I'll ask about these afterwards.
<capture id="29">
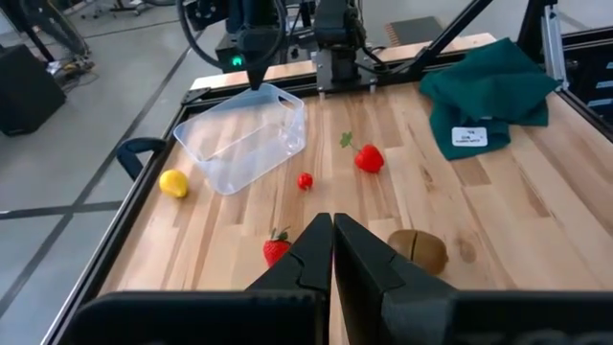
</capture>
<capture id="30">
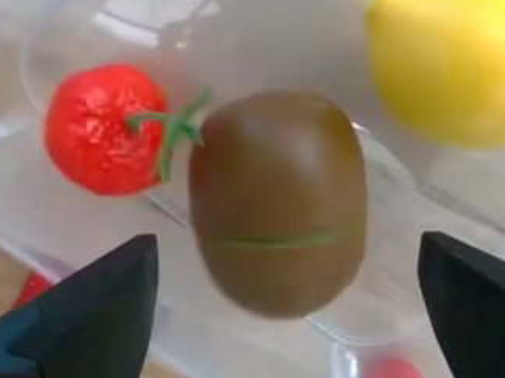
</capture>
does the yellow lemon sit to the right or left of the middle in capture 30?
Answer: right
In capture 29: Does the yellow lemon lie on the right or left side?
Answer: left
